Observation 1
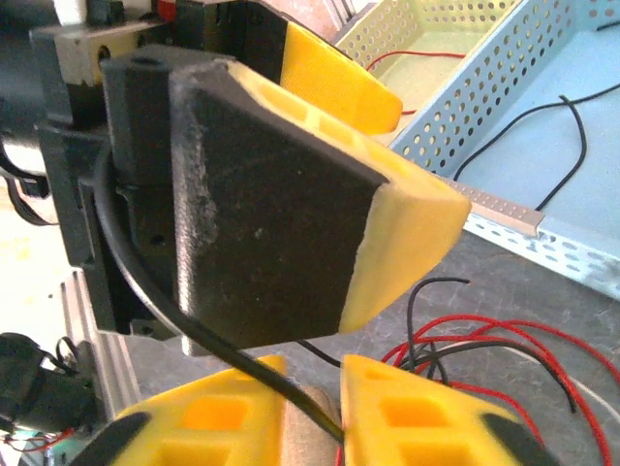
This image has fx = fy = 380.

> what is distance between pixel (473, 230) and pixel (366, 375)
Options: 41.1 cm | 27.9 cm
27.9 cm
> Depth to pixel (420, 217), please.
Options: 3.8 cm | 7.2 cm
7.2 cm
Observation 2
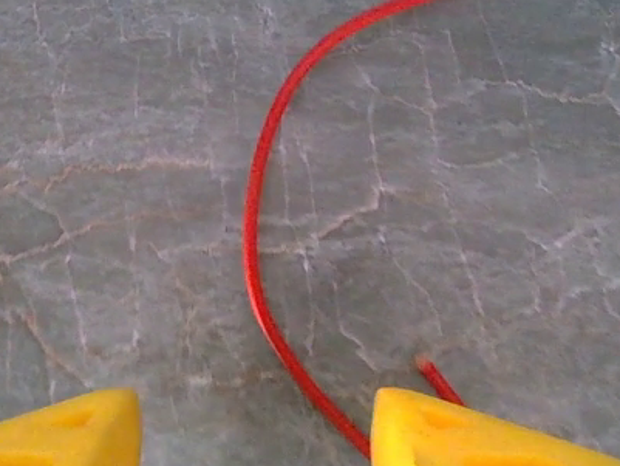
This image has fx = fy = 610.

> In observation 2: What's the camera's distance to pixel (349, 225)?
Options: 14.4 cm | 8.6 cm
14.4 cm
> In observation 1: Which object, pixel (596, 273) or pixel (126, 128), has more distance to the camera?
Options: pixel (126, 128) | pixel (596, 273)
pixel (596, 273)
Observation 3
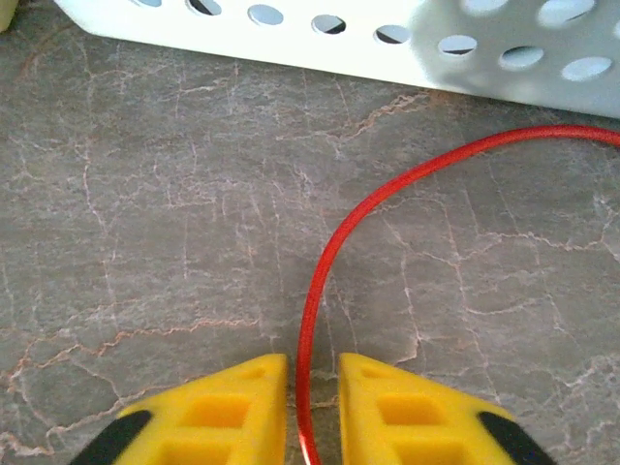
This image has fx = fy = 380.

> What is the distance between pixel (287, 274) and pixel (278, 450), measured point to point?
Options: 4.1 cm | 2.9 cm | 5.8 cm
4.1 cm
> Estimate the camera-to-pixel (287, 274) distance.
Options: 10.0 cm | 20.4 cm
10.0 cm
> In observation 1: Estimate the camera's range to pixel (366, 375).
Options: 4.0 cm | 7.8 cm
7.8 cm
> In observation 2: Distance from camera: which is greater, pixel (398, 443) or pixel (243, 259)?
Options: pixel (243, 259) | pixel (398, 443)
pixel (243, 259)
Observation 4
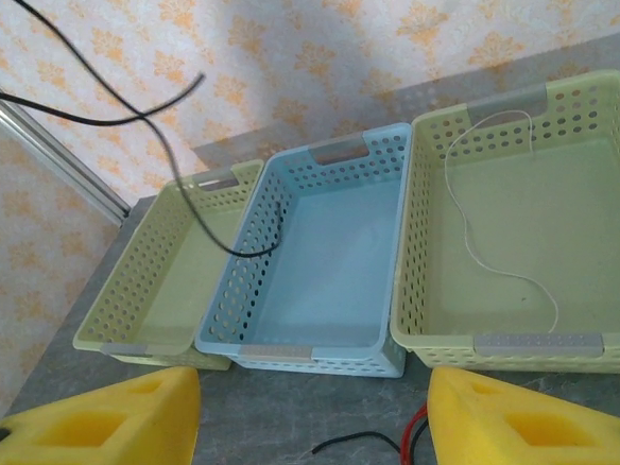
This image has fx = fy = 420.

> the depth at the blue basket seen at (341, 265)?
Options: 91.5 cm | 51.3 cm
51.3 cm
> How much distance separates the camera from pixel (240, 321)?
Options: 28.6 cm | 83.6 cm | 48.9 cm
48.9 cm
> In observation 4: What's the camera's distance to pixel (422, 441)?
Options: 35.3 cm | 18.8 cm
35.3 cm
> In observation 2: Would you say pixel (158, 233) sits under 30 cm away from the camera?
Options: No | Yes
Yes
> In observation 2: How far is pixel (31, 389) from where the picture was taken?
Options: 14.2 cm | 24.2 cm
14.2 cm
